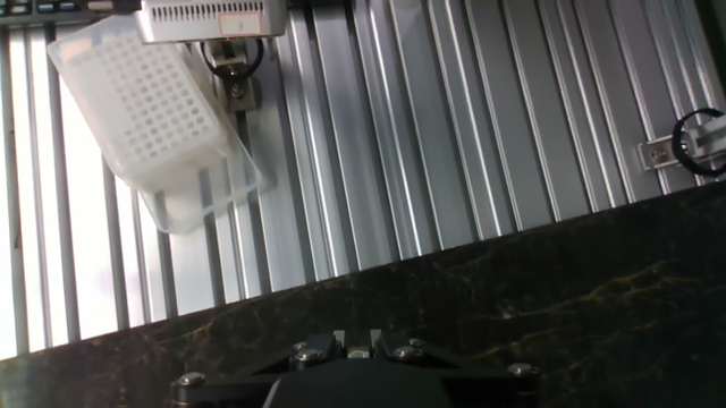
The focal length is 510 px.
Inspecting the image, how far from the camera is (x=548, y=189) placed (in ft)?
1.620

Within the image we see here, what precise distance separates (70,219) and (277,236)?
17.5 cm

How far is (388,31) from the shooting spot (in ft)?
1.670

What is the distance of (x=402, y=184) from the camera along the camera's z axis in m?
0.480

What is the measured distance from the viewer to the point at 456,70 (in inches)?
20.02

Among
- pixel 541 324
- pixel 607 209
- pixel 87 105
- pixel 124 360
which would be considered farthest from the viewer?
pixel 607 209

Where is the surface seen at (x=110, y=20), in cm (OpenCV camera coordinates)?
(-20.3, -14.1, 40.8)

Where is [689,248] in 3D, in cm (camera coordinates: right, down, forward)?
(31.0, 4.8, 49.4)

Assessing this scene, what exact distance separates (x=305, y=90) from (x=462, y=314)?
25.4 cm

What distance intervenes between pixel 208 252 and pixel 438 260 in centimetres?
20.5

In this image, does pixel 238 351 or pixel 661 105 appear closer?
pixel 238 351

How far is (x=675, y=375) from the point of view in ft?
1.538

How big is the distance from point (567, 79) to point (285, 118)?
0.935 feet

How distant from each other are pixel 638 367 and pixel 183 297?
409mm

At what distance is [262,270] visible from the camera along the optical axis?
45.0cm

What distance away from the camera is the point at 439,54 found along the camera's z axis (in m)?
0.512

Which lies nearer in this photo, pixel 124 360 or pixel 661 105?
pixel 124 360

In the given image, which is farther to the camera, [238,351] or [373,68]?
[373,68]

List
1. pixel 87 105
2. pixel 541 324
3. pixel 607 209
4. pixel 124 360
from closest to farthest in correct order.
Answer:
pixel 87 105, pixel 124 360, pixel 541 324, pixel 607 209

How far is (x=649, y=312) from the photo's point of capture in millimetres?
478

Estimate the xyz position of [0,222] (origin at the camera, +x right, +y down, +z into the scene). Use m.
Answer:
(-0.310, 0.020, 0.435)

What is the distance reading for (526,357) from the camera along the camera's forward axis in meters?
0.458

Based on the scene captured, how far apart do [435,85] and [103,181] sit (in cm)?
31.7
